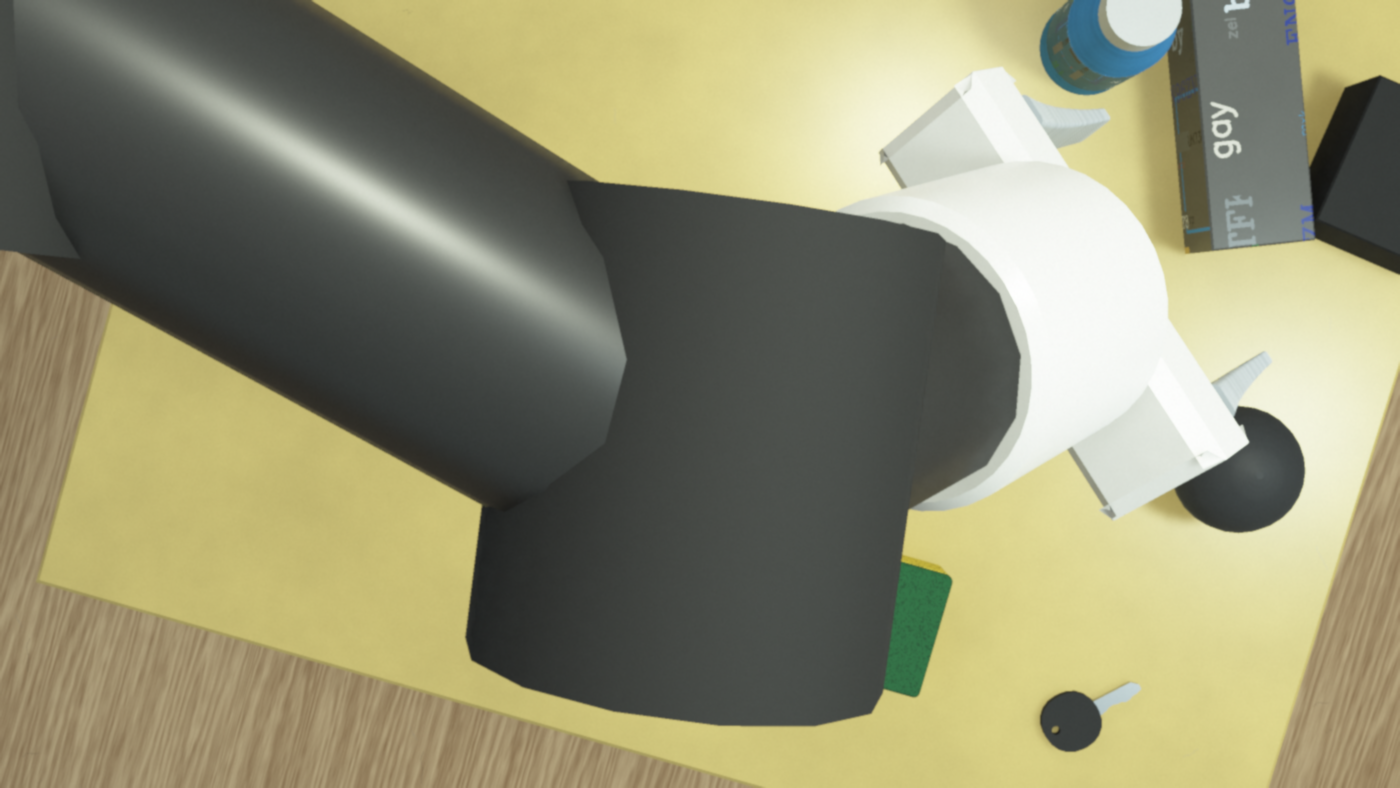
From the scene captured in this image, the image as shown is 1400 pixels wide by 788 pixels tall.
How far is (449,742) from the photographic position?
4.528ft

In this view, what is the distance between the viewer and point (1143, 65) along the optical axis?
2.093 feet

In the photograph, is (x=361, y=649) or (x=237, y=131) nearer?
(x=237, y=131)

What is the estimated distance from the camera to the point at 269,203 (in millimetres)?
239

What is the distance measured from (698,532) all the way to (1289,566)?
540mm

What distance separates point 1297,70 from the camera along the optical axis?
0.666 meters

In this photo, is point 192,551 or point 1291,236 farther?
point 192,551

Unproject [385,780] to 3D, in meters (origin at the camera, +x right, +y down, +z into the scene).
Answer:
(-0.283, 0.347, 1.382)

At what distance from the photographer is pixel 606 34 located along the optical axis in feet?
2.308

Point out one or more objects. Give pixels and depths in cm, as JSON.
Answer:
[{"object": "key", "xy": [1080, 716], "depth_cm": 71.6}]

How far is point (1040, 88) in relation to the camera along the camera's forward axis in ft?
2.311

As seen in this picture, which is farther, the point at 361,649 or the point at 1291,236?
the point at 361,649

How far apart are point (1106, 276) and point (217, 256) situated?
7.88 inches

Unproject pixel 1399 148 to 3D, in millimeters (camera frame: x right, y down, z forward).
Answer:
(304, -107, 668)

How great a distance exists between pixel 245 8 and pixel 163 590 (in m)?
0.529

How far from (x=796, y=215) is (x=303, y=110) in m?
0.080

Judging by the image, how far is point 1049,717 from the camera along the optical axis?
0.716 metres

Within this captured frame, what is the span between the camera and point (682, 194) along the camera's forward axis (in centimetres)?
25.2
